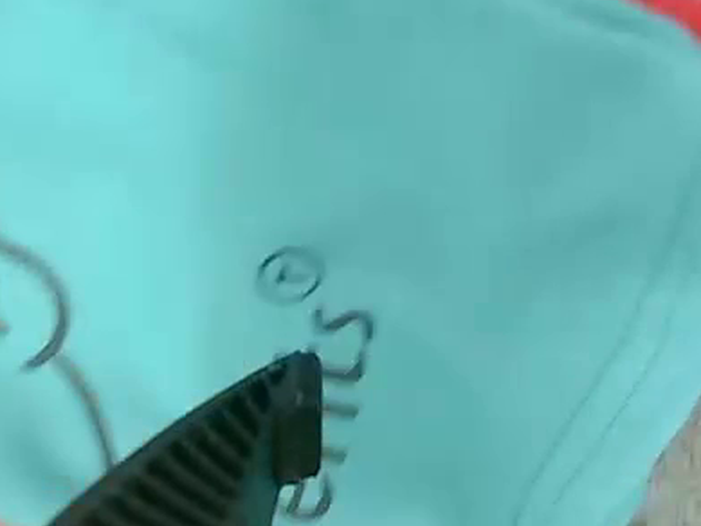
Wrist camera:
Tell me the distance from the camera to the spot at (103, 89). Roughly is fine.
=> Maybe 6 inches.
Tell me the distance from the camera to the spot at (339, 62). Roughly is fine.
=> Maybe 6 inches.
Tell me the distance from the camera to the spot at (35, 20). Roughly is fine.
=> Maybe 6 inches.
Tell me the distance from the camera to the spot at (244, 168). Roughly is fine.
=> Maybe 6 inches.
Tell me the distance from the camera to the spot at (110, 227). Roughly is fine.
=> Maybe 6 inches.
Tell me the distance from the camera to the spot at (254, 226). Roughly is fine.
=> Maybe 6 inches.
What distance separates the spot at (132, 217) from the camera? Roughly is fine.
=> I'd say 6 inches.
